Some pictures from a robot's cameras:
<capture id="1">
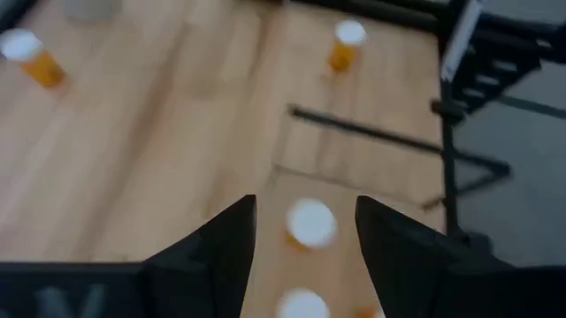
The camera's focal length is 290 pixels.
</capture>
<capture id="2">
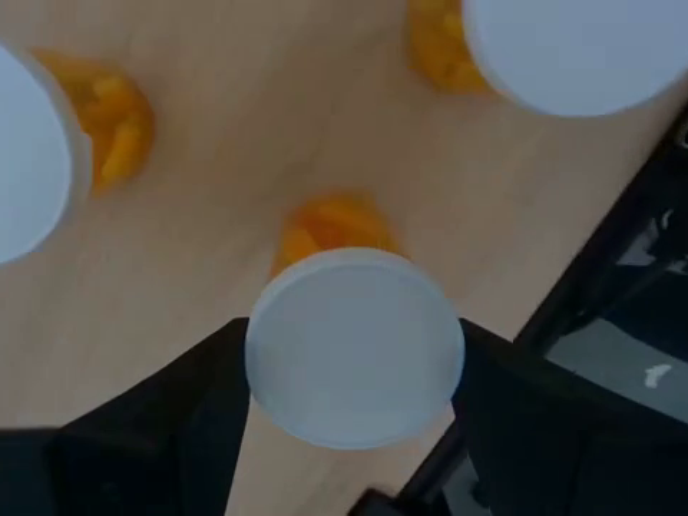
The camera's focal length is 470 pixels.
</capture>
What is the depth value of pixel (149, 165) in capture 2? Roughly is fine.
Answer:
approximately 15 centimetres
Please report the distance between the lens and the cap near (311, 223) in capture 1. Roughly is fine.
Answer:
approximately 28 centimetres
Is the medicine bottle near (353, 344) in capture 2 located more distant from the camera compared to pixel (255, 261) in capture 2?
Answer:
no
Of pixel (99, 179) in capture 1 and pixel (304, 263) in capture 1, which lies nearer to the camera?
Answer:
pixel (304, 263) in capture 1
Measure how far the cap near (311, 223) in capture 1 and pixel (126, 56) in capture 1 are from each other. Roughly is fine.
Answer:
approximately 42 centimetres
